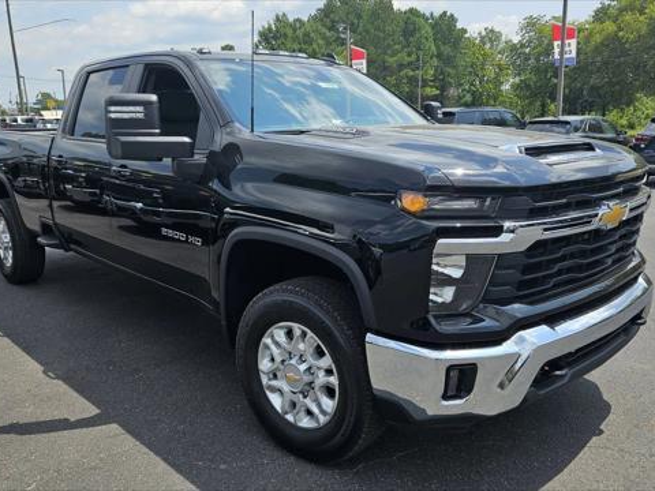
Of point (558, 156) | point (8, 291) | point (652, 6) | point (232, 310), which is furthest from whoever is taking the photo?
point (652, 6)

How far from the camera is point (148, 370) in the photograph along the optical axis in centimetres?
381

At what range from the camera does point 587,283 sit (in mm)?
2696

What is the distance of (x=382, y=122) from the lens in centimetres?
388

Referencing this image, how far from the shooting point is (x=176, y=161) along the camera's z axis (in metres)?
3.23

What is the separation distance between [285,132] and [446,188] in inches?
49.9

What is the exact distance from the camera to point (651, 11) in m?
38.7

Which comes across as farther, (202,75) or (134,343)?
(134,343)

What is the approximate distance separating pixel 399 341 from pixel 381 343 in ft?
0.22

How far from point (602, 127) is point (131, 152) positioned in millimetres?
15900

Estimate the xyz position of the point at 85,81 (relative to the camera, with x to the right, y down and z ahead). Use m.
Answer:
(-1.82, -1.24, 4.60)

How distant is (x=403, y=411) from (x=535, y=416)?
1208 mm

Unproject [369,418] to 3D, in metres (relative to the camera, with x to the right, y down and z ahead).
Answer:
(0.17, 0.70, 2.48)

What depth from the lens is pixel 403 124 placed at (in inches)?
151

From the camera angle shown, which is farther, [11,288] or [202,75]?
[11,288]

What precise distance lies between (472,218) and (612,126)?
16.6 metres

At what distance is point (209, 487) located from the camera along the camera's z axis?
2627 mm

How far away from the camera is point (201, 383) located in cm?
361

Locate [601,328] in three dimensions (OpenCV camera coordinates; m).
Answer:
(1.17, 0.35, 2.60)

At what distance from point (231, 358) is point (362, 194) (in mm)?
1991

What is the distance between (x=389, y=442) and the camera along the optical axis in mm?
2960

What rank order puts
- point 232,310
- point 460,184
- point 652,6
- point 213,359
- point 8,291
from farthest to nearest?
point 652,6 → point 8,291 → point 213,359 → point 232,310 → point 460,184

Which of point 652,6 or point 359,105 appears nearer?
point 359,105
